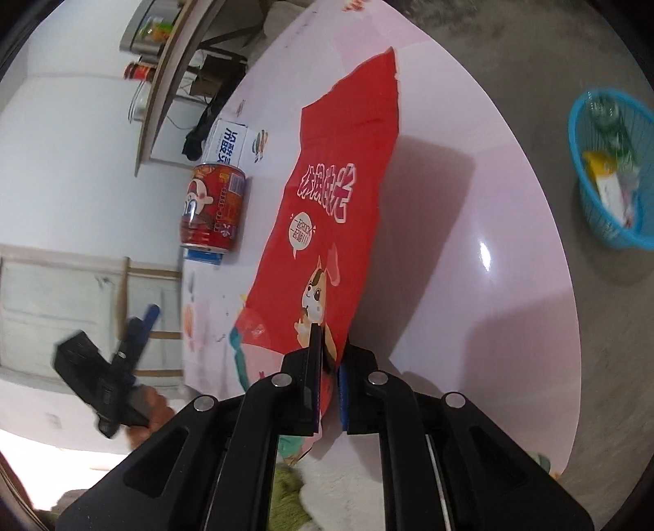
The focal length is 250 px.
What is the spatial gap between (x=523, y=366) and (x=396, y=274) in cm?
7.0

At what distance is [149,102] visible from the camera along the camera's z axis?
56.7 cm

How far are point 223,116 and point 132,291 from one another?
1.61 meters

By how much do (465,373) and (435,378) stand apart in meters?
0.01

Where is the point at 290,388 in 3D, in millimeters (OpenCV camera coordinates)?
(-10, 37, 73)

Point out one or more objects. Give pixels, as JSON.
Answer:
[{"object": "red pouch", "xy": [327, 229]}]

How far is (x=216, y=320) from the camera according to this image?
0.994ft

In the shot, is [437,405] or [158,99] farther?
[158,99]

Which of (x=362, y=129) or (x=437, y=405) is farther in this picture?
(x=362, y=129)

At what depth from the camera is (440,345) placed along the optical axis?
9.1 cm

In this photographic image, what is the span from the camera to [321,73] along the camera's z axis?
0.19 meters

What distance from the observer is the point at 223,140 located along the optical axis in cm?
29.5

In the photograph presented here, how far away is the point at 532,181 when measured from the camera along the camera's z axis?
6.8 centimetres

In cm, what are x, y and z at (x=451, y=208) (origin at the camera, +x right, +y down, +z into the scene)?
(5.4, -2.6, 9.4)

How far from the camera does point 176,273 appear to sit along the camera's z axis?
106.3 centimetres

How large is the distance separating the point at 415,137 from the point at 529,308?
0.316 ft

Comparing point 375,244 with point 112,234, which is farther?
point 112,234

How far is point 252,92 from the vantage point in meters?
0.35
